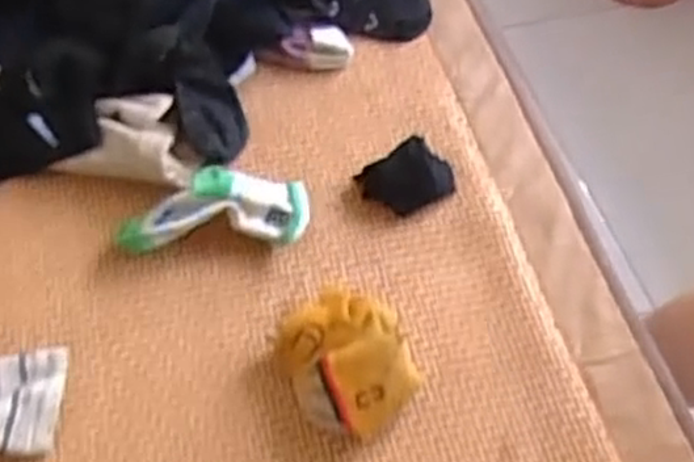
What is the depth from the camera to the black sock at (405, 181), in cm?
67.8
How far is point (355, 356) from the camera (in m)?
0.555
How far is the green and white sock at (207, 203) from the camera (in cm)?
64.4
